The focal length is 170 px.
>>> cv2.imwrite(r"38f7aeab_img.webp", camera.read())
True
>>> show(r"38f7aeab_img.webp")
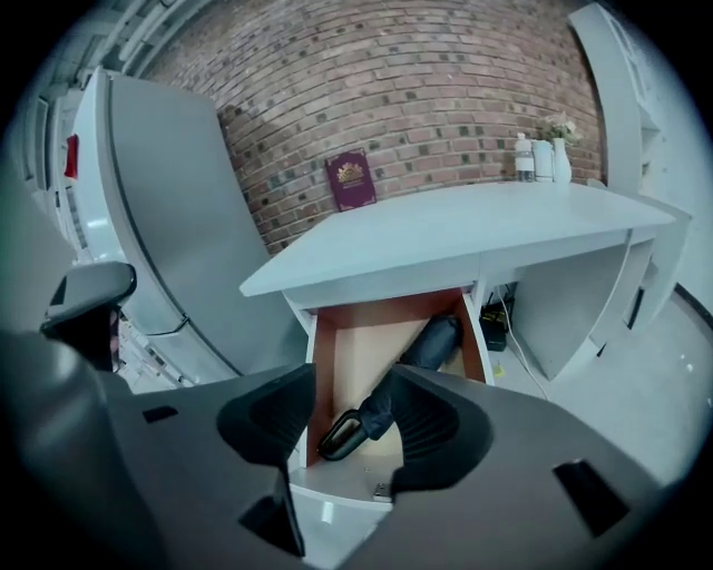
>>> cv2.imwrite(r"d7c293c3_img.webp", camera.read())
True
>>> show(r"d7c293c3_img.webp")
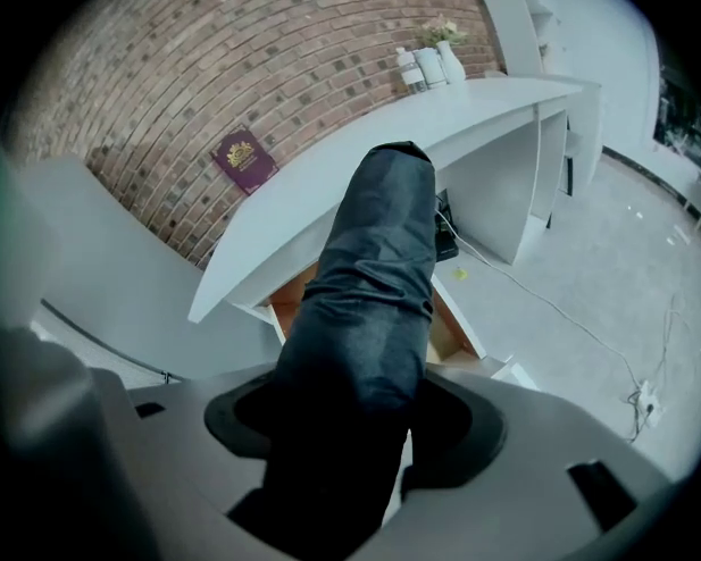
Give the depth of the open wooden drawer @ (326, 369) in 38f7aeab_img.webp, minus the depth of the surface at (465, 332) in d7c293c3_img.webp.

9.3 centimetres

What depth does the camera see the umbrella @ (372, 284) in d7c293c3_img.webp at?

8.6 centimetres

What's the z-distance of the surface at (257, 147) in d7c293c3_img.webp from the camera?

46.2 centimetres

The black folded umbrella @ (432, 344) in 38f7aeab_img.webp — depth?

26.7 centimetres

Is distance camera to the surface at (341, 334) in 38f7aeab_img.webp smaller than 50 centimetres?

Yes

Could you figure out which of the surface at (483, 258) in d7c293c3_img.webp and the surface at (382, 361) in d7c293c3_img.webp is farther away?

The surface at (483, 258) in d7c293c3_img.webp

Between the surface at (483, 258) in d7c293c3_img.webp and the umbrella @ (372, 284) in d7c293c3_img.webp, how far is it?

93.8 centimetres

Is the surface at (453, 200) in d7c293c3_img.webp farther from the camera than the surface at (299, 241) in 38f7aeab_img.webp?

Yes

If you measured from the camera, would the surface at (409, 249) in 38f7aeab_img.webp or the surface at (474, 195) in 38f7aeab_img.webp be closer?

The surface at (409, 249) in 38f7aeab_img.webp

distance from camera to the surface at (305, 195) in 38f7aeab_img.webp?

67.8 centimetres

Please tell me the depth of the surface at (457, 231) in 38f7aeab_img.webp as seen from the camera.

18.9 centimetres

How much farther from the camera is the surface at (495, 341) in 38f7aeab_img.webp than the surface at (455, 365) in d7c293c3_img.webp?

38.7 centimetres

